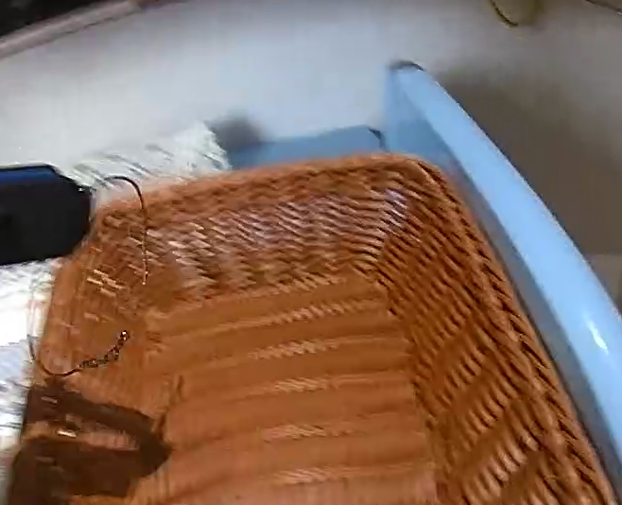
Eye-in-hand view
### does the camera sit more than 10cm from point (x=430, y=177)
Yep.

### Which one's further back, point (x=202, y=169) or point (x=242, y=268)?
Point (x=202, y=169).

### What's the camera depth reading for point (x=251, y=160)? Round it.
Approximately 46cm.

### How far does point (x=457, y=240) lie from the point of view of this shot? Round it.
Approximately 25cm.

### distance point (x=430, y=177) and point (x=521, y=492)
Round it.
Approximately 16cm.

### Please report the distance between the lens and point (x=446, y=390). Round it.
Approximately 23cm.

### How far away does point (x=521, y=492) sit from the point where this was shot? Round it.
Approximately 17cm.

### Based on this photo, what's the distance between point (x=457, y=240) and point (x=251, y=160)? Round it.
Approximately 25cm.

